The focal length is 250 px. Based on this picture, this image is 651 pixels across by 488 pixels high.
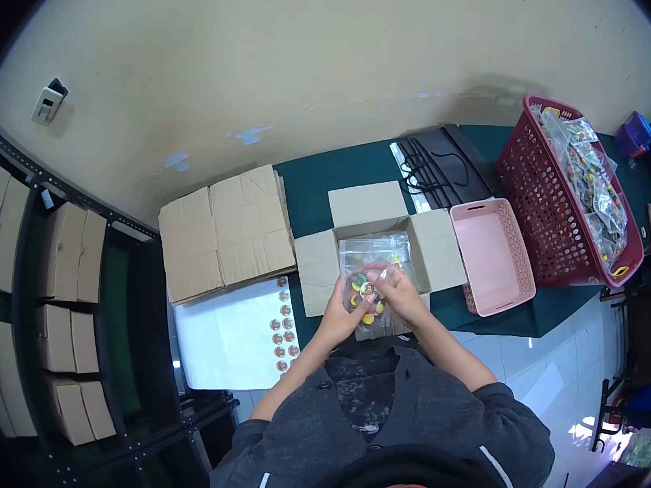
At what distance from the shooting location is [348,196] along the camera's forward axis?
634 millimetres

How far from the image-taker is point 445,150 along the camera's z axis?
71.8 centimetres

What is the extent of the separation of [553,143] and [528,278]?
0.407 metres

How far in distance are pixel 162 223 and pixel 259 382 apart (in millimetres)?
569

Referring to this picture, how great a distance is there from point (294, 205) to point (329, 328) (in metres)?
0.462

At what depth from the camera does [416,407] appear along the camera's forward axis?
22.9 centimetres

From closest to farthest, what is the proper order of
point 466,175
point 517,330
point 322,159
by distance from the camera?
point 517,330
point 466,175
point 322,159

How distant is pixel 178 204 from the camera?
0.678 m

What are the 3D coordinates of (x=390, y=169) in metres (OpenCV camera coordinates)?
(0.214, -0.250, 0.782)

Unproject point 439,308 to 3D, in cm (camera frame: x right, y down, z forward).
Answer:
(30.9, 17.7, 61.4)

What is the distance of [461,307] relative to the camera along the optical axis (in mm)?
611

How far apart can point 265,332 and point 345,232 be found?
355 mm

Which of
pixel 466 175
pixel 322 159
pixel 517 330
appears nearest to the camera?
pixel 517 330

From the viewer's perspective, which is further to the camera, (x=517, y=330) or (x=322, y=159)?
(x=322, y=159)

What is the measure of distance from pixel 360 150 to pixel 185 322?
0.812m

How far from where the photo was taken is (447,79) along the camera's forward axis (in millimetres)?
589

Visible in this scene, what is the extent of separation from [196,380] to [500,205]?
3.677ft

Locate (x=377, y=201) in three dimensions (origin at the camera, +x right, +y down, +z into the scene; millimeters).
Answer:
(133, -108, 621)

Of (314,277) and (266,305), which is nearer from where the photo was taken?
(314,277)

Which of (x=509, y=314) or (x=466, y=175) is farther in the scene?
(x=466, y=175)

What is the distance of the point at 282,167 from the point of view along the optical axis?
2.641 feet

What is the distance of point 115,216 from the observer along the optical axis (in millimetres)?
699

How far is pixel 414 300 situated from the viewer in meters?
0.397
